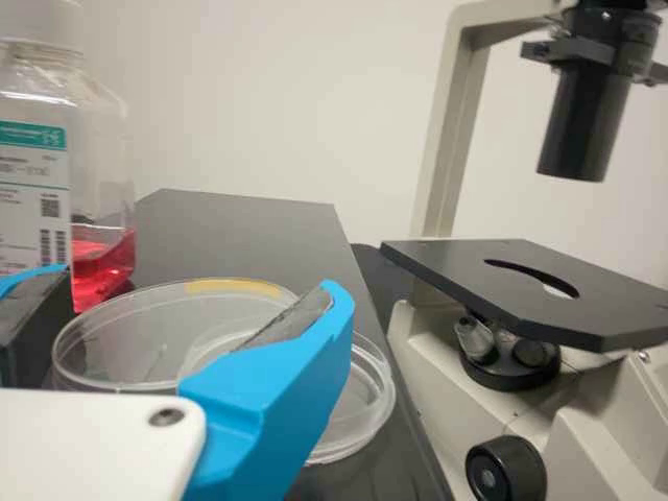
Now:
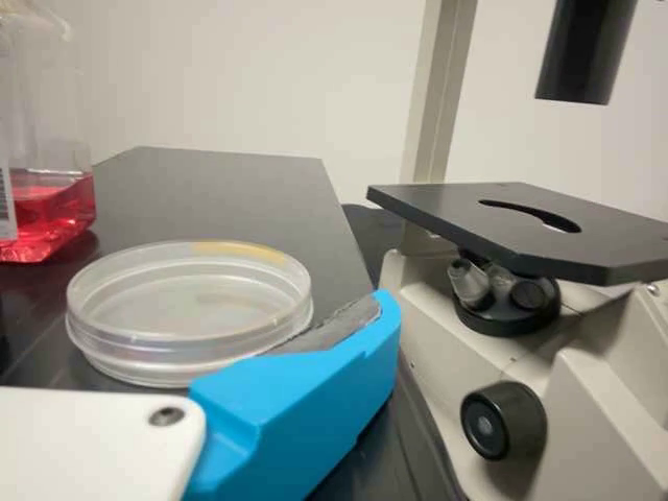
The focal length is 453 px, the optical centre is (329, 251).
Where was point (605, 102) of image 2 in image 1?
[601, 180]
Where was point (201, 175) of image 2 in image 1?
[223, 221]
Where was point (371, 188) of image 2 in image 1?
[383, 244]
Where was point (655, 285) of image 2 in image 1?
[646, 352]
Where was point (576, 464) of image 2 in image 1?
out of view
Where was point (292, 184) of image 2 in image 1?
[308, 232]
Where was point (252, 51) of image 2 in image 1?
[271, 100]
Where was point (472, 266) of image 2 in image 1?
[477, 323]
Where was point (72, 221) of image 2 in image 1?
[116, 271]
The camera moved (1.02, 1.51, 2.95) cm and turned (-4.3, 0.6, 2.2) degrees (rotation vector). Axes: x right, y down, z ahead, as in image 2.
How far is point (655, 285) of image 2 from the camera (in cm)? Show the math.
Same point in image 1: (646, 352)
Lens distortion: small
With the camera's turn undone = (646, 352) rotated by (4.3, -0.6, -2.2) degrees = (638, 304)
Parallax in y = 304 − 285 = 19 px
Pixels from centre = 304 − 251 = 53 px
Depth = (focal length × move down − pixels from centre × move ahead) ÷ parallax = (453 × 1.51 − 53 × 2.95) ÷ 19 = (684.03 − 156.35) ÷ 19 = 527.68 ÷ 19 = 27.8 cm
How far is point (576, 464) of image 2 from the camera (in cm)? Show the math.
Same point in image 1: out of view, so can't triangulate
Depth by eye ≈ 29.1 cm
